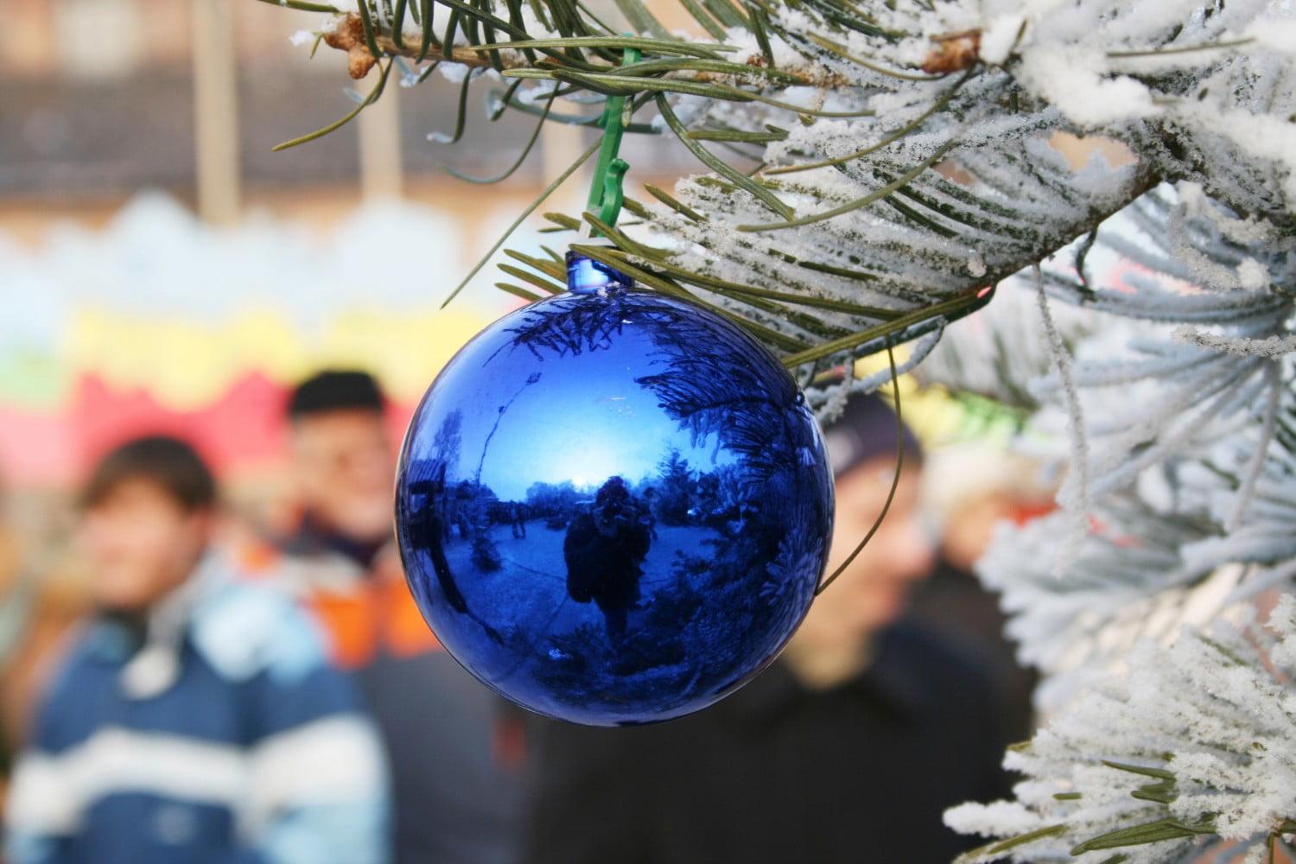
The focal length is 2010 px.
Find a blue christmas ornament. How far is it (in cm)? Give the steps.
Location: (614, 503)
Edge pixels: (580, 258), (642, 721)
Size in the image = √((642 - 580)² + (721 - 258)²) = 467 px
Actual size ≈ 8.4 cm
Depth = focal length · actual size / size in the image = 2010 · 8.4 / 467 = 36.2 cm
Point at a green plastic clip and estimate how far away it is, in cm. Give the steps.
Location: (608, 155)
Edge pixels: (603, 220), (626, 48)
Size in the image = √((626 - 603)² + (220 - 48)²) = 174 px
Actual size ≈ 3.2 cm
Depth = focal length · actual size / size in the image = 2010 · 3.2 / 174 = 37.0 cm
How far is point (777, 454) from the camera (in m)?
0.367
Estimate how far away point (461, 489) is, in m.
0.365
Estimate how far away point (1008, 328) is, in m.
0.493
